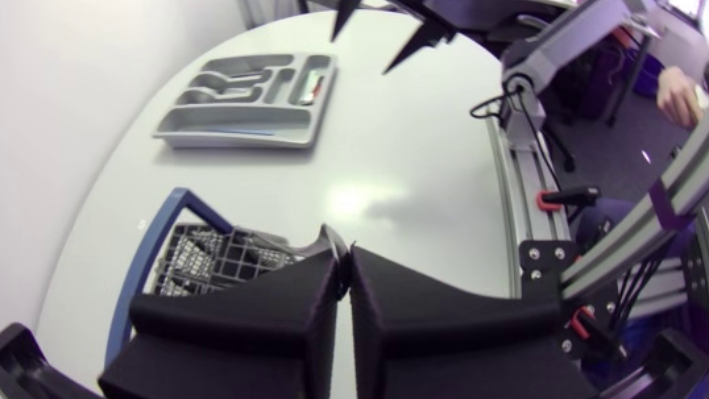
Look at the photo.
Input: How far is it from point [191, 46] over to the basket at [214, 260]? Give it in centimeters. Use a full sentence.
Output: The direct distance between point [191, 46] and the basket at [214, 260] works out to 94.7 centimetres.
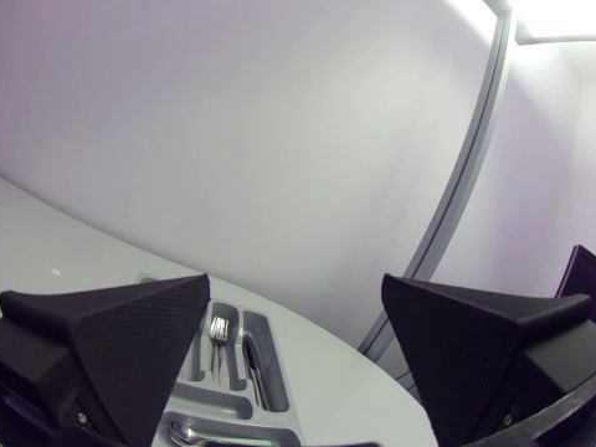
Input: How far is it from the organizer at [239, 360] over to point [190, 143]? Give it in centimeters. Use a full sentence.
Output: The direct distance between the organizer at [239, 360] and point [190, 143] works out to 52.3 centimetres.
